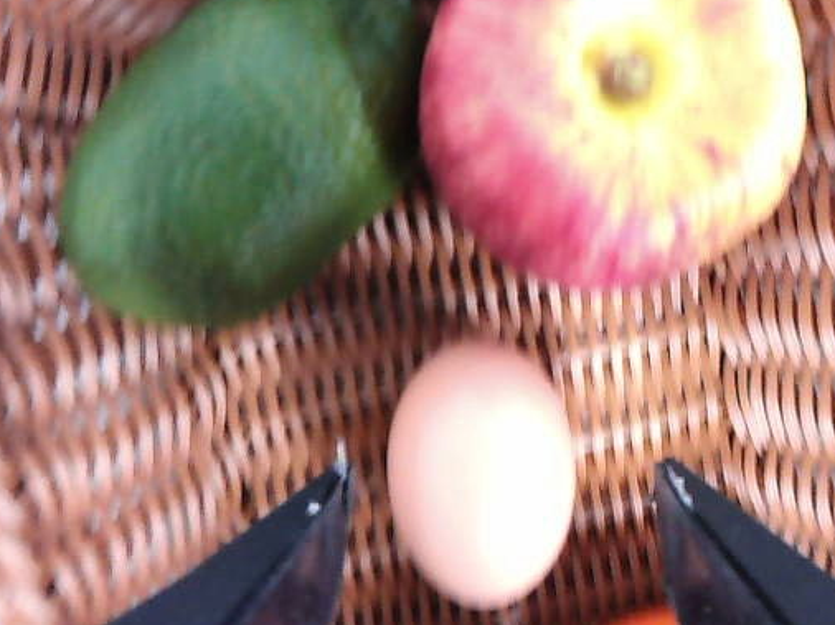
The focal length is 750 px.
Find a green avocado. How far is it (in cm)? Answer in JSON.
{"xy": [253, 139], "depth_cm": 13.0}
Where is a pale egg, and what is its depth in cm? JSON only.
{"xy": [481, 452], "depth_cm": 15.6}
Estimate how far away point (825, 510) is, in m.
0.172
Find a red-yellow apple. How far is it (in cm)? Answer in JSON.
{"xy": [613, 81], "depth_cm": 11.4}
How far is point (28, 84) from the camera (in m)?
0.158
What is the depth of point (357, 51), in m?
0.137
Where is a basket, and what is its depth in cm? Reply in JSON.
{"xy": [804, 370], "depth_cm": 16.8}
